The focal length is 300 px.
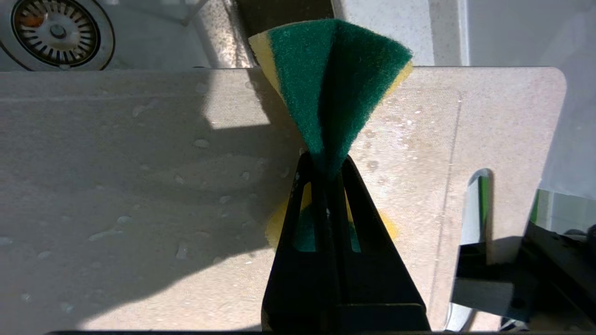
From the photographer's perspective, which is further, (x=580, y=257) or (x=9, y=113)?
(x=580, y=257)

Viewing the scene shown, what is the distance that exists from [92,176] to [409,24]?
474 mm

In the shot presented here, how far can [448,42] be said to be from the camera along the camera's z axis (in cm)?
45.8

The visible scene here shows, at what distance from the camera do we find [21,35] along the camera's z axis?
364 millimetres

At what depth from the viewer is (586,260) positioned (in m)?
0.17

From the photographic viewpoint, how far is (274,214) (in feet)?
0.51

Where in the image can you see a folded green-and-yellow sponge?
(330,88)

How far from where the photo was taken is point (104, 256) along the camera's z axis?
5.60 inches

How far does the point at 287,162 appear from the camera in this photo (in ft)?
0.47

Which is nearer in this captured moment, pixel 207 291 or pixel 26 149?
pixel 26 149

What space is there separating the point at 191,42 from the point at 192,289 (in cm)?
43.4

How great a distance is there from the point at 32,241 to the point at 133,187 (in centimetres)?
5.2

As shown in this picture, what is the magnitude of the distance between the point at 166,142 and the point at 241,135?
0.106ft

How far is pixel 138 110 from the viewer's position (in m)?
0.12

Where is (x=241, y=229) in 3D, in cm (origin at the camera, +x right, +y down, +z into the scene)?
(-2.9, 2.9, 15.3)

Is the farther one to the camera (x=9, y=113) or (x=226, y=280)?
(x=226, y=280)

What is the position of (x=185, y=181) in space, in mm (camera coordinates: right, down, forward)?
(-52, 5, 139)

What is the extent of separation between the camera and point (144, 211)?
0.457ft
